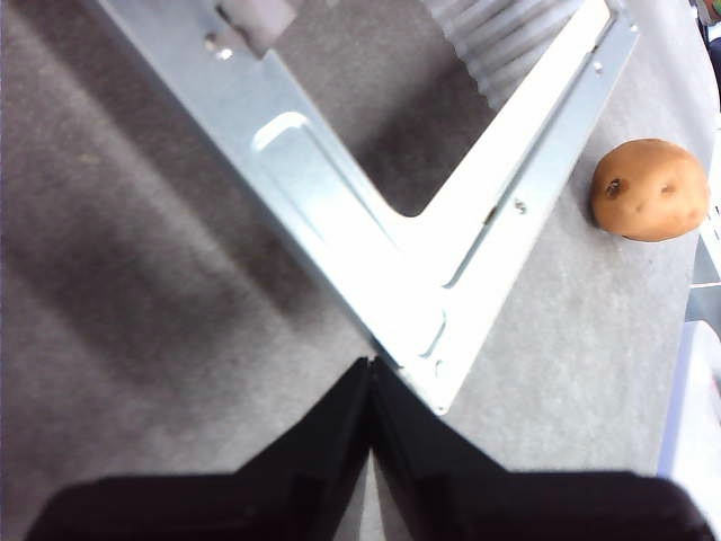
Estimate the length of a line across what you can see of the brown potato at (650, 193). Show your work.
Real span: about 6.2 cm
Endpoints: (650, 139), (650, 240)
Span in the image = 240 - 139 = 101 px
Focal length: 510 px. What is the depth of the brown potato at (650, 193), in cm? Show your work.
Depth = focal length * real span / span in the image = 510 * 6.2 / 101 = 31.3 cm
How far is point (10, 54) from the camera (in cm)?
12.6
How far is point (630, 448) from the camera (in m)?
0.317
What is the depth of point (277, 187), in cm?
11.9
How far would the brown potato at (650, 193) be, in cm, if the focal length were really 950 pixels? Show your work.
Depth = focal length * real span / span in the image = 950 * 6.2 / 101 = 58.3 cm
